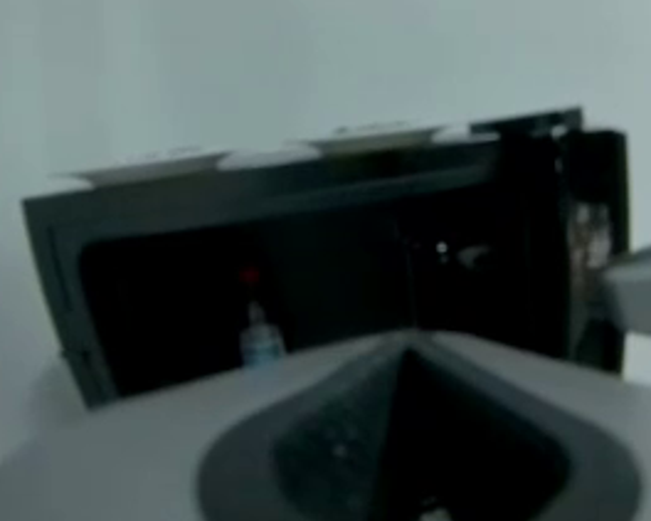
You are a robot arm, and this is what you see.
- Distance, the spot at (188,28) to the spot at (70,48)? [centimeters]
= 21.2
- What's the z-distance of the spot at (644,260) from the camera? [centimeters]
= 10.4
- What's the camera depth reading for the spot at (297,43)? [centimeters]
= 55.0
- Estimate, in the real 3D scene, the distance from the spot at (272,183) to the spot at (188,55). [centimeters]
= 47.1
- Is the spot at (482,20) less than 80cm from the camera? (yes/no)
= Yes
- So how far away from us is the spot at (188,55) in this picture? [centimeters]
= 54.7
